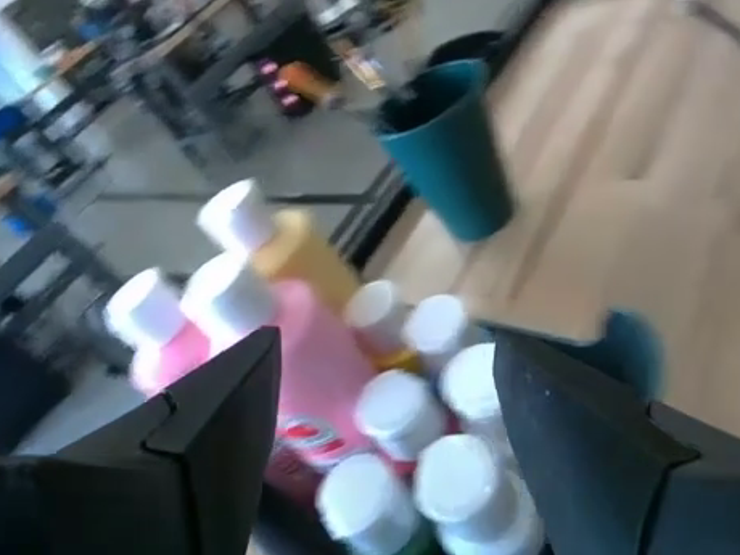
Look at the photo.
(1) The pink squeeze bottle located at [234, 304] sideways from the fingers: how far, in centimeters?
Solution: Best guess: 4.7 cm to the left.
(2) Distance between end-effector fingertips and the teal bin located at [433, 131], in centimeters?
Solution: It's 23.5 cm.
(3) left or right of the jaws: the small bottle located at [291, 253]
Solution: The answer is left.
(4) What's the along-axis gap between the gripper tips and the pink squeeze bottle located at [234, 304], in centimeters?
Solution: Still 6.5 cm.
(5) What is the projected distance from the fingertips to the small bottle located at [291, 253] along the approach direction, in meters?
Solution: I'd say 0.119 m.
